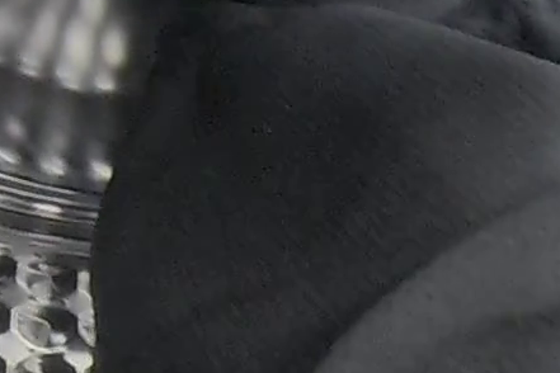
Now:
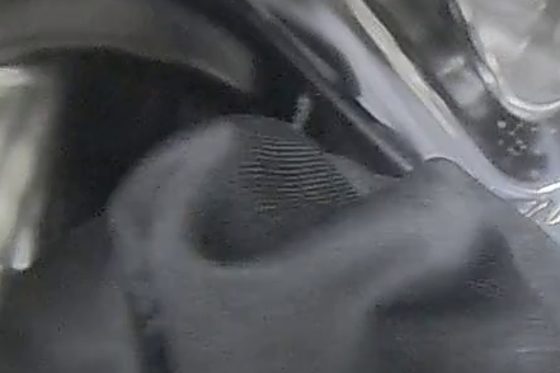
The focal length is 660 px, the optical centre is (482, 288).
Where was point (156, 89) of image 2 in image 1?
out of view
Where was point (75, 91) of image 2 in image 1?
out of view
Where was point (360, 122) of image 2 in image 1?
out of view
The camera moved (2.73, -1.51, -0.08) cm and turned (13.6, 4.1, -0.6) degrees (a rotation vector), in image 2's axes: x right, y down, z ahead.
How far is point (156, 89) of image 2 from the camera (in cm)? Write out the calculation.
In image 1: out of view, so can't triangulate
Depth by eye ≈ 23.2 cm
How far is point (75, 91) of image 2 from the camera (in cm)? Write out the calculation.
In image 1: out of view, so can't triangulate
Depth by eye ≈ 22.1 cm
